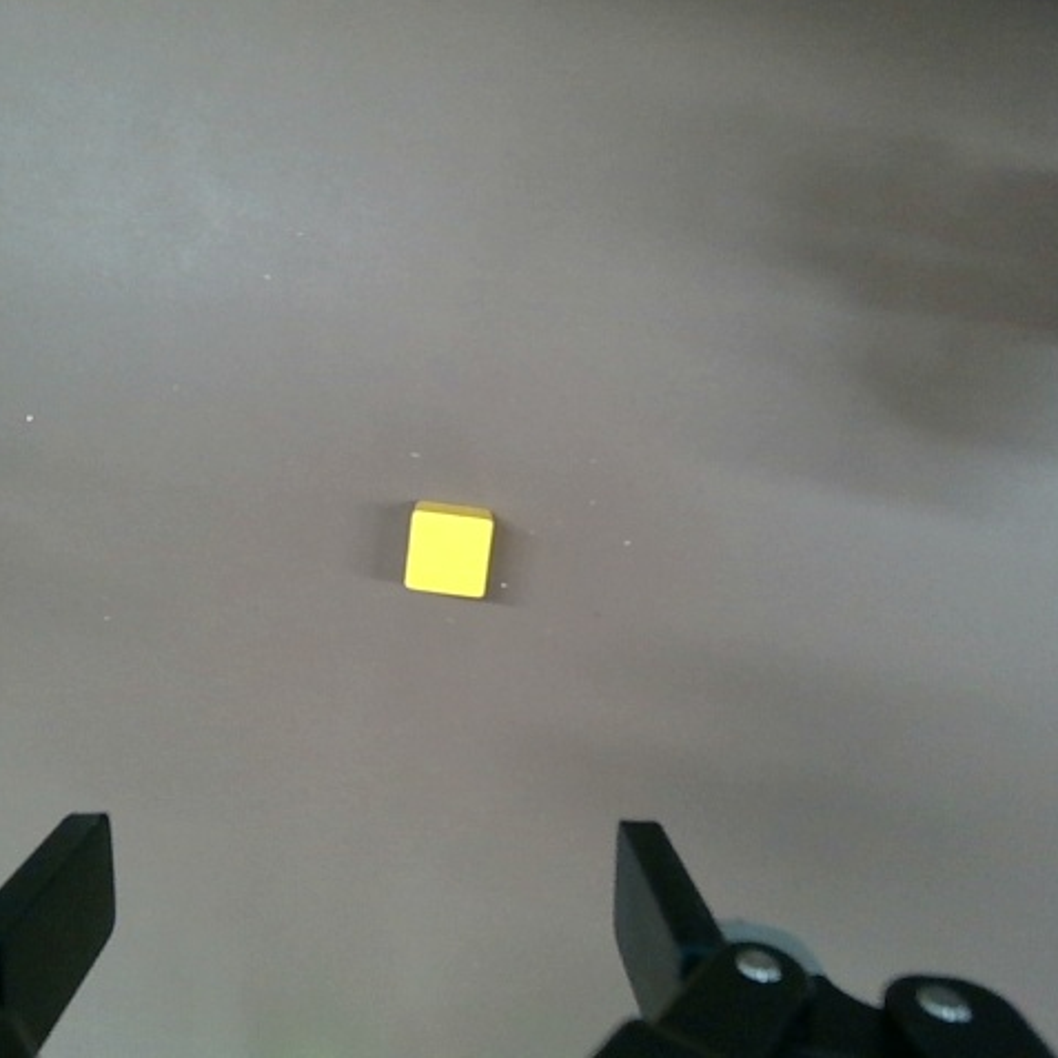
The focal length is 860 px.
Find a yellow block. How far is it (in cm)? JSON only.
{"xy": [451, 537], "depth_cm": 53.1}
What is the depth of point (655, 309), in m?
0.54
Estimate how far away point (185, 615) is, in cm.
60.1
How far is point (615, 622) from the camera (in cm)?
57.8
